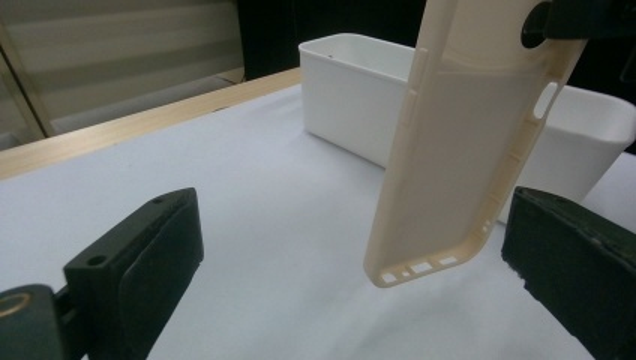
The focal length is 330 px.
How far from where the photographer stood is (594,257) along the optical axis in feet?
0.211

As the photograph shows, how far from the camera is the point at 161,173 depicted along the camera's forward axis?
30.0 centimetres

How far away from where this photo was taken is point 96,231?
0.788ft

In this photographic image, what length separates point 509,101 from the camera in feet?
0.487

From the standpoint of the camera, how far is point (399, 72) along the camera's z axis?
0.356 meters

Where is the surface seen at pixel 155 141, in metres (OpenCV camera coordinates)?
(-0.171, -0.041, 0.340)

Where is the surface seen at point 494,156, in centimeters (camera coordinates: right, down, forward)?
(9.0, -1.2, 16.5)

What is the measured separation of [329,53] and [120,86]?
1.295 metres

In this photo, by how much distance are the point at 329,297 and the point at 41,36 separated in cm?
138.6

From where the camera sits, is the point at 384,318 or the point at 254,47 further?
the point at 254,47

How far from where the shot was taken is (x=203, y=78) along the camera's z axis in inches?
63.55

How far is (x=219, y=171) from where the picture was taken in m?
0.307

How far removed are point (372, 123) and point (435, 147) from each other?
0.531 ft

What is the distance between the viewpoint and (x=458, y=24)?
4.92 inches

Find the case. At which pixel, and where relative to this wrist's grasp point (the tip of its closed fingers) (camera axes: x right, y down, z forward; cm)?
(464, 141), offset (5.8, -2.5, 3.8)

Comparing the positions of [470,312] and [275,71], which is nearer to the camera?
[470,312]

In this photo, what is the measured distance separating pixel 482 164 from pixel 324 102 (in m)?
0.194

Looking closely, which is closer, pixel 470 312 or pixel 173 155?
pixel 470 312
